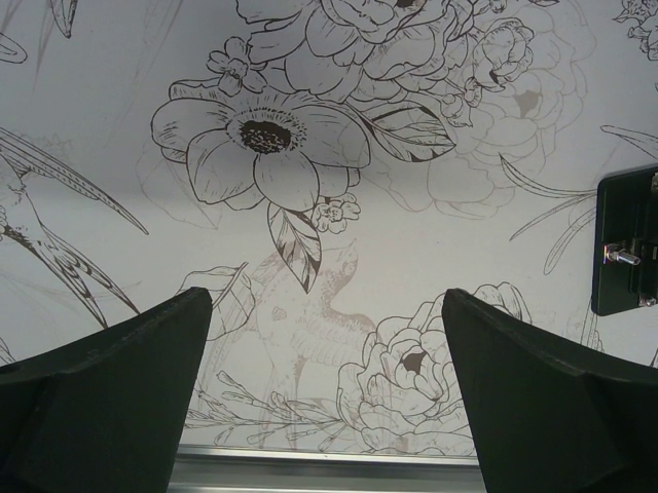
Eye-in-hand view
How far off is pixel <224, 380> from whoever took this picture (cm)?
The camera is 22.9 cm from pixel <224, 380>.
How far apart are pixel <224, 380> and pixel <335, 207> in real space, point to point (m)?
0.118 m
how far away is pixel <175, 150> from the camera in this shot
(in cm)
Roughly 18.5 cm.
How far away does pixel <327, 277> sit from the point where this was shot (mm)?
About 216 mm.
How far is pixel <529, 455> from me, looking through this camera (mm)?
Somewhere near 84 mm.
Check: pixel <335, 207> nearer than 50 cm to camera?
yes
